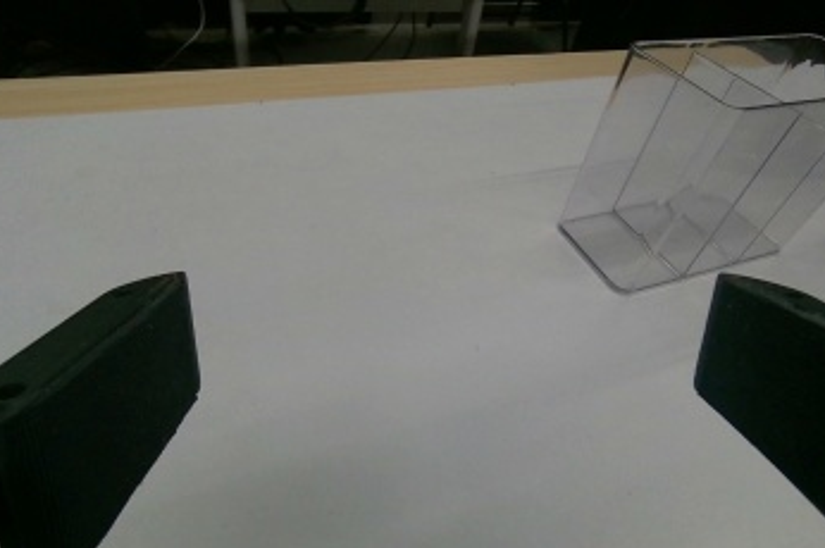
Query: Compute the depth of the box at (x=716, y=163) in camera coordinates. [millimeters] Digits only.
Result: 208
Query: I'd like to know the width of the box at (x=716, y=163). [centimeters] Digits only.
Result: 15.9
